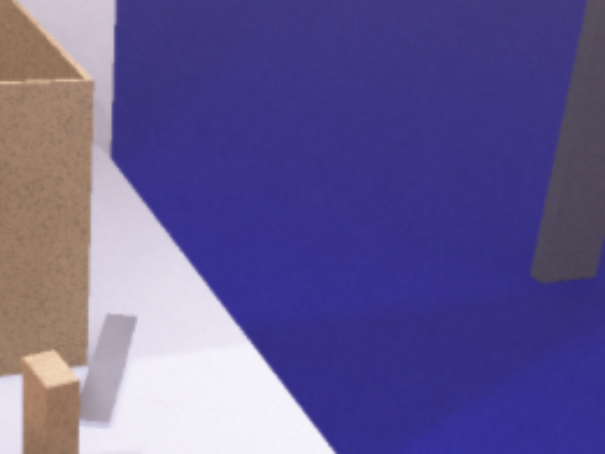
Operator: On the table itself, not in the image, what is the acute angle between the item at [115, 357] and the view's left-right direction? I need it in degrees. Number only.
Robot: 89
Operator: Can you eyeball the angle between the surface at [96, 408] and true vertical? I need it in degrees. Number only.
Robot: 89
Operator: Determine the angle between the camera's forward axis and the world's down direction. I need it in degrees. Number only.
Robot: 67
